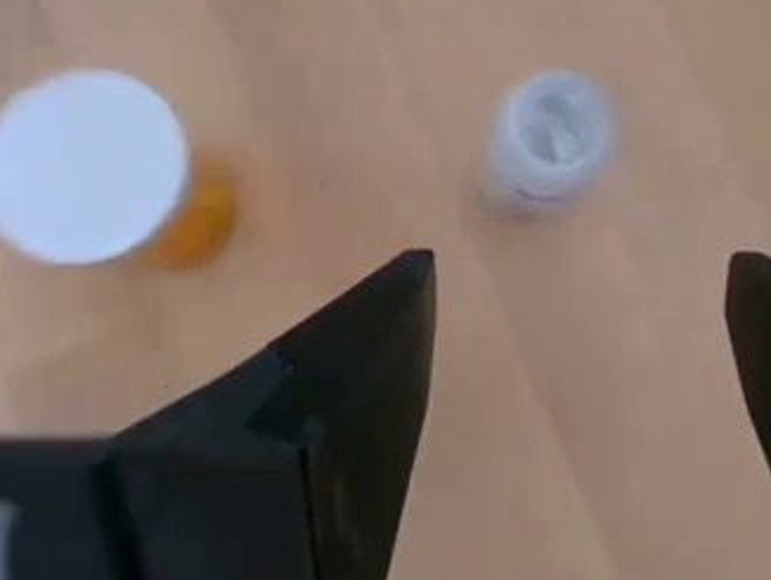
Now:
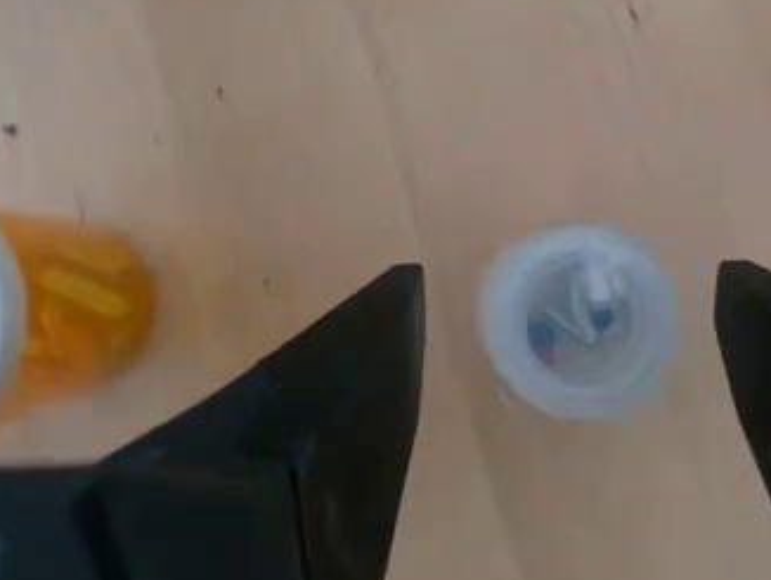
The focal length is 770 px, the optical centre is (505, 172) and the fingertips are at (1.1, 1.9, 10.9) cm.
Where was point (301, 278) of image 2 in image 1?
[349, 174]
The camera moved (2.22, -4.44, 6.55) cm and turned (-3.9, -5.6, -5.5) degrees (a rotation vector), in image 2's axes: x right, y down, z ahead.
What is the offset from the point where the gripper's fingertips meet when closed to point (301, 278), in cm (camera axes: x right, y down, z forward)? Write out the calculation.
Same point in image 1: (349, 174)
Lens distortion: small
Without the rotation = (349, 174) rotated by (3.9, 5.6, 5.5) degrees = (429, 111)
Parallax in y = 111 − 278 = -167 px
Pixels from centre = 111 − 172 = -61 px
Depth = (focal length × move down − pixels from centre × move ahead) ÷ parallax = (770 × (-4.44) − (-61) × 6.55) ÷ (-167) = (-3418.8 − (-399.55)) ÷ (-167) = -3019.25 ÷ (-167) = 18.1 cm
Right of the camera = (x − centre x) × depth ÷ focal length = (301 − 505) × 18.1 ÷ 770 = -4.8 cm
Down from the camera = (y − centre y) × depth ÷ focal length = (278 − 172) × 18.1 ÷ 770 = 2.5 cm
Offset = (right, down, depth) − fingertips = (-4.8, 2.5, 18.1) − (1.1, 1.9, 10.9) = (-5.9, 0.6, 7.2) cm
Between the fingers? no
